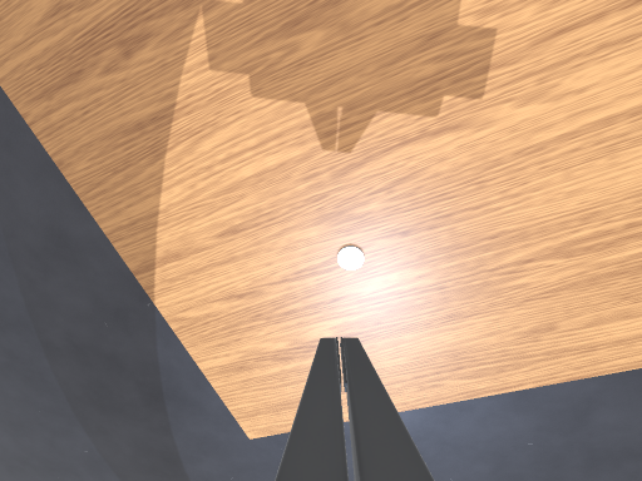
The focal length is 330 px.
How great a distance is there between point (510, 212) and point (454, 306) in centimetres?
7.4

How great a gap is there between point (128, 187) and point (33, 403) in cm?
28.4

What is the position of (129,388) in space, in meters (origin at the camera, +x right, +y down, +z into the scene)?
(-0.180, 0.140, 0.307)

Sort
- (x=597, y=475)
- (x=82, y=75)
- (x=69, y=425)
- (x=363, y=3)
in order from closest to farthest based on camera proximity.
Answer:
(x=363, y=3) → (x=82, y=75) → (x=597, y=475) → (x=69, y=425)

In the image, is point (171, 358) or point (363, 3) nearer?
point (363, 3)

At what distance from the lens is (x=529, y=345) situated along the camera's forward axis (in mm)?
236

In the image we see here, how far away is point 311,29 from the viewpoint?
17.2 centimetres

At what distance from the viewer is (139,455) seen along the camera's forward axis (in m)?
0.349

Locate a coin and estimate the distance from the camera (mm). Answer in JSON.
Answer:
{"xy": [350, 258], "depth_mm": 222}

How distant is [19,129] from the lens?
0.702ft

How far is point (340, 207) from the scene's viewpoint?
21.0cm

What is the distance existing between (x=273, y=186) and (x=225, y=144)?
0.127ft

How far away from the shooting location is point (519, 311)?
0.740 ft

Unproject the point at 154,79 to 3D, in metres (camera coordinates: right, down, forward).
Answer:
(-0.097, -0.094, 0.191)

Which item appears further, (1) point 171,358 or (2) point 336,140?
(1) point 171,358

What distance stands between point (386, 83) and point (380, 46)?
1.8 cm

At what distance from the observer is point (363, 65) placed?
0.176 metres

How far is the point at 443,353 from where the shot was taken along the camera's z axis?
0.248 m
